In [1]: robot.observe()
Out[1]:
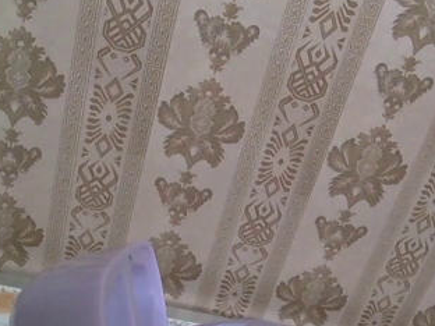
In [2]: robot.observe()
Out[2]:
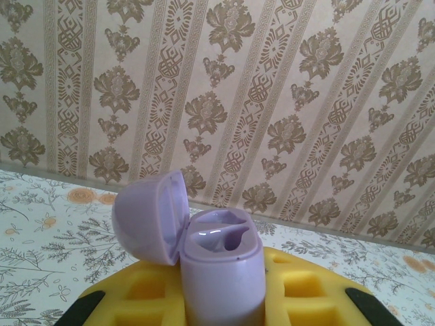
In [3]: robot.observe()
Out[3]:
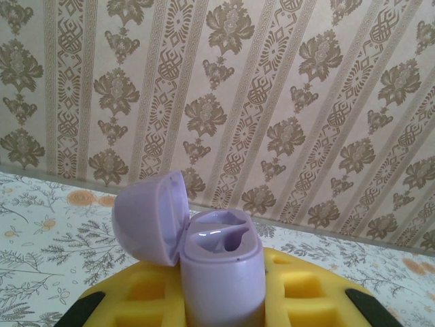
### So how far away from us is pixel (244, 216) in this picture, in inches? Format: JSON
{"estimate_in": 3.1}

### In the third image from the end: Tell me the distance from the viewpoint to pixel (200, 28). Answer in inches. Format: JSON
{"estimate_in": 16.1}

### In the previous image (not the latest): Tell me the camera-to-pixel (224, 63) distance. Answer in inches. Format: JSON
{"estimate_in": 15.5}

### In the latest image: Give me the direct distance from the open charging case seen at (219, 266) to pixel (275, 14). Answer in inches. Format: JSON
{"estimate_in": 15.4}

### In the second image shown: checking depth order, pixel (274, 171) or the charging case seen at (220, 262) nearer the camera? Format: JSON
{"estimate": "charging case seen at (220, 262)"}

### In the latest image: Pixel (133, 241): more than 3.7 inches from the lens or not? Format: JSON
{"estimate": false}

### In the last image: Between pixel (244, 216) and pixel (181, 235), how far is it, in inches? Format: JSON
{"estimate_in": 0.8}

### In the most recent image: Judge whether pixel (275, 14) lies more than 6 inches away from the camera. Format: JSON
{"estimate": true}

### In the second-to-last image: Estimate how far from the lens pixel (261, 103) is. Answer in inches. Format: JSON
{"estimate_in": 16.7}

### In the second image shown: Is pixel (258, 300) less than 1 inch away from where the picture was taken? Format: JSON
{"estimate": false}

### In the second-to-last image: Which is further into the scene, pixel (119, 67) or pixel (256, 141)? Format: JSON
{"estimate": "pixel (256, 141)"}

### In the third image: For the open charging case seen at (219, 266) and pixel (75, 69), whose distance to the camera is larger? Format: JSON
{"estimate": "pixel (75, 69)"}

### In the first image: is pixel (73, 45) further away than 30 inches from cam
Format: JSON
{"estimate": false}

